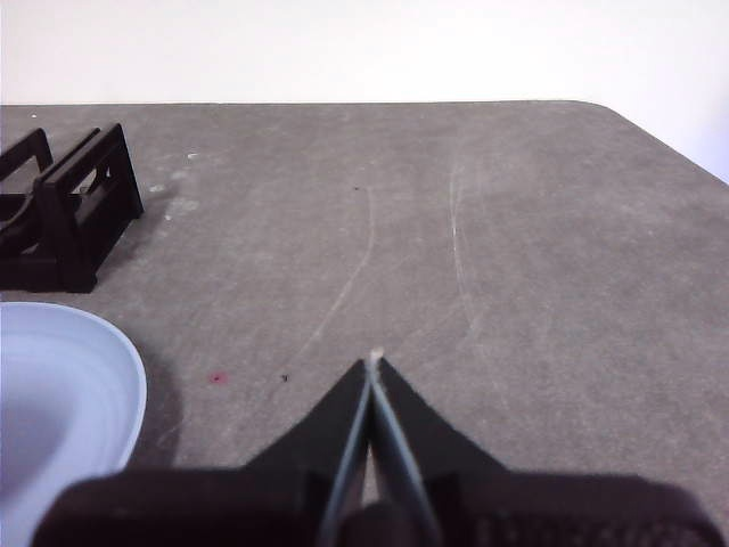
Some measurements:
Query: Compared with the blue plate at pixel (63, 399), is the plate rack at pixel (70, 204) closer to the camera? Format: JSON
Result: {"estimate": false}
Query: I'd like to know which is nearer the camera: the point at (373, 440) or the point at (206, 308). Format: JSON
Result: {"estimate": "point at (373, 440)"}
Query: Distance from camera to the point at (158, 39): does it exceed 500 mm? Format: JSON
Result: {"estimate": true}
